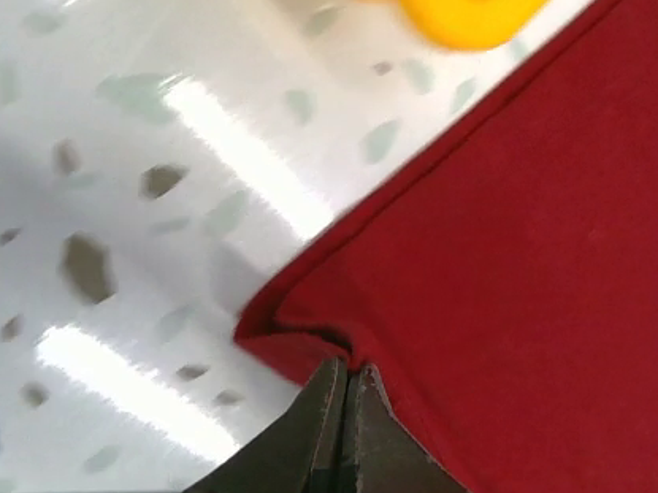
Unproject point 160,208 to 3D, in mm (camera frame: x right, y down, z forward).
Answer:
(-49, -11, 186)

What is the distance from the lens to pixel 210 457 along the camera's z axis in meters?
0.213

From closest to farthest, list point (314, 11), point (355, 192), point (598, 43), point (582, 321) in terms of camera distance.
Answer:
point (314, 11) < point (355, 192) < point (598, 43) < point (582, 321)

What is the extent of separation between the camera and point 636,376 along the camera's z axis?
11.69 inches

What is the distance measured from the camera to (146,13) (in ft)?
0.565

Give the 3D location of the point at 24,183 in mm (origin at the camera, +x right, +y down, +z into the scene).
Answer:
(-80, -17, 171)

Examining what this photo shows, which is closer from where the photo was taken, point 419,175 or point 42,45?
point 42,45

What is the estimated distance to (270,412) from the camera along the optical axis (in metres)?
0.218

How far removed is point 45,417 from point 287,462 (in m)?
0.130

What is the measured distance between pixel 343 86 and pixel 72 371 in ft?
0.393

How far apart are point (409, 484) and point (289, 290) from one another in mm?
136

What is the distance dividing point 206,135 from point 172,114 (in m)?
0.011

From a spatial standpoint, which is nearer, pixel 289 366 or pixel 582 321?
pixel 289 366

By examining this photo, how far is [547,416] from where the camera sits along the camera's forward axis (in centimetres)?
27.8

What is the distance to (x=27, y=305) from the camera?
179mm

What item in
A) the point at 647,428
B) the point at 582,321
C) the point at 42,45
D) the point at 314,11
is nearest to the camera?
the point at 42,45

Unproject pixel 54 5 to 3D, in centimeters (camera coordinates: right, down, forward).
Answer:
(-6.9, -6.1, 16.4)

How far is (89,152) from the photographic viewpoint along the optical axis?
17.5 centimetres

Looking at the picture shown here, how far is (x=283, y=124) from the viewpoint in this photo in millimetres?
195

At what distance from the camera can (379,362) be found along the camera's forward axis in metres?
0.232

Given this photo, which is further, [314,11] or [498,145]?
[498,145]

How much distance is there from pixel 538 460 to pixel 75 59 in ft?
0.830

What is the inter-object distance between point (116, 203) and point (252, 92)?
51 millimetres
